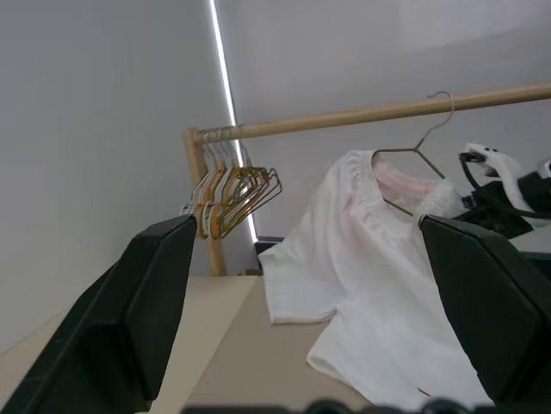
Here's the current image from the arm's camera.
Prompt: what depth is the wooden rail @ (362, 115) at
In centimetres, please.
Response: 64 centimetres

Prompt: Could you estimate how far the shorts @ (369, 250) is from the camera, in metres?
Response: 0.52 metres

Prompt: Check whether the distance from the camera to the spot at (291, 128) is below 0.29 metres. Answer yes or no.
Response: no

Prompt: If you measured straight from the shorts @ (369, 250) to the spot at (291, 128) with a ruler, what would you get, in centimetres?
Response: 29 centimetres

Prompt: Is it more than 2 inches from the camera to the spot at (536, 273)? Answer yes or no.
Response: yes

